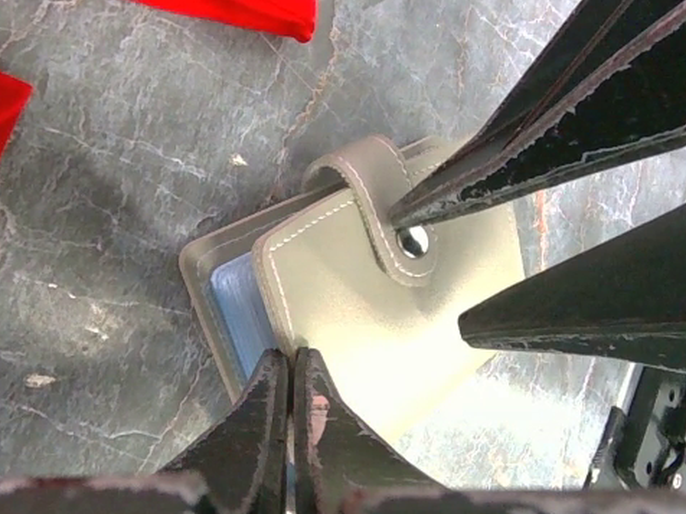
Q1. If I'm looking through this camera, how far away is the surface at (x=402, y=377)?
A1. That's 169 mm.

Q2. Is the surface at (x=643, y=213) nearer to the camera than the surface at (x=640, y=45), or the other way round?
A2. Looks like the surface at (x=640, y=45).

Q3. camera to the surface at (x=378, y=336) distance pls
A3. The surface at (x=378, y=336) sits about 162 mm away.

Q4. What's the camera's distance to the surface at (x=101, y=140)?
A4. 138 mm or so.

Q5. how far away is the surface at (x=463, y=474) from the camera in this shot
A5. It's about 223 mm away.

Q6. From this vantage point, how far off is the surface at (x=179, y=222)?
A6. Maybe 151 mm.

Q7. For the log: distance between the surface at (x=402, y=377) and the surface at (x=643, y=213)?
A7. I get 209 mm.

